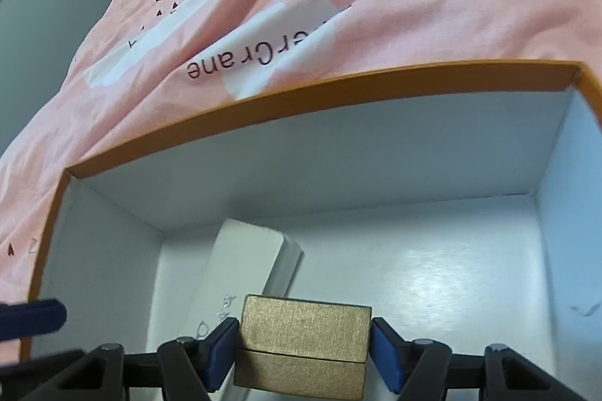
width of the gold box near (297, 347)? 4.9 centimetres
